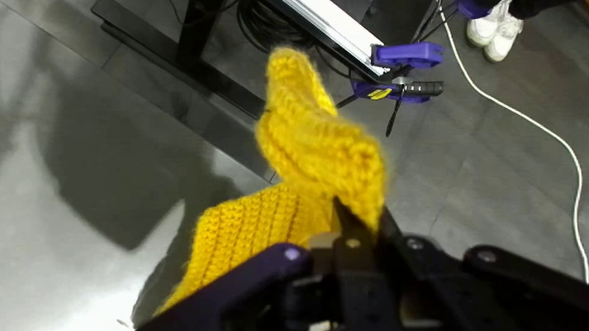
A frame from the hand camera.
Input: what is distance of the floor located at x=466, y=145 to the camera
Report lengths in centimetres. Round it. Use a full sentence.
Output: Relative to the camera, the floor located at x=466, y=145 sits at a depth of 167 centimeters.
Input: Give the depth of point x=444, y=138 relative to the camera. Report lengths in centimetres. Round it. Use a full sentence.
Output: In this image, the depth of point x=444, y=138 is roughly 164 centimeters.
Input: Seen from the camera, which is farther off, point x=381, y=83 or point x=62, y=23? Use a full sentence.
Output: Of the pair point x=381, y=83 and point x=62, y=23, the one farther out is point x=62, y=23.
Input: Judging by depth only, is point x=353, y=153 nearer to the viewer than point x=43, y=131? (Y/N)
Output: Y
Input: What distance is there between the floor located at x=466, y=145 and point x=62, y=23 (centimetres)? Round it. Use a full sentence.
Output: The distance separating the floor located at x=466, y=145 and point x=62, y=23 is roughly 140 centimeters.
